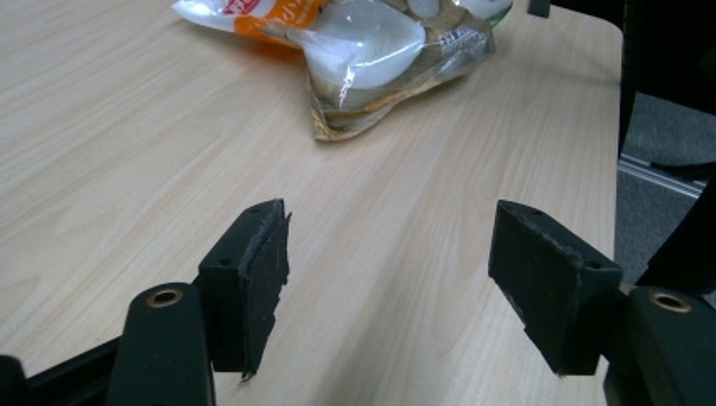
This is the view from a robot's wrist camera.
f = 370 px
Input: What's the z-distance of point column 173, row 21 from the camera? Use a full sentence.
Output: The estimated depth of point column 173, row 21 from the camera is 29.7 cm.
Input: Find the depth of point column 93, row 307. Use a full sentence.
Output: The distance from the camera to point column 93, row 307 is 15.4 cm.
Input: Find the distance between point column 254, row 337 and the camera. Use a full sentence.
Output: Point column 254, row 337 sits 7.4 cm from the camera.
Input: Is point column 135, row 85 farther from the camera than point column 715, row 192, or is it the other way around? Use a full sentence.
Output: Of point column 135, row 85 and point column 715, row 192, the one sitting further away is point column 715, row 192.
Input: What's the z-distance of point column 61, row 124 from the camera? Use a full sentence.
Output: Point column 61, row 124 sits 21.6 cm from the camera.
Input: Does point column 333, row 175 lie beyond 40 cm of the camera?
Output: no
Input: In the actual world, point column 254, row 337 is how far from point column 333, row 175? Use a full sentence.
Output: The real-world distance between point column 254, row 337 and point column 333, row 175 is approximately 14.2 cm.
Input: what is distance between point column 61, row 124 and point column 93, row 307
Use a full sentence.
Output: The straight-line distance between point column 61, row 124 and point column 93, row 307 is 12.8 cm.
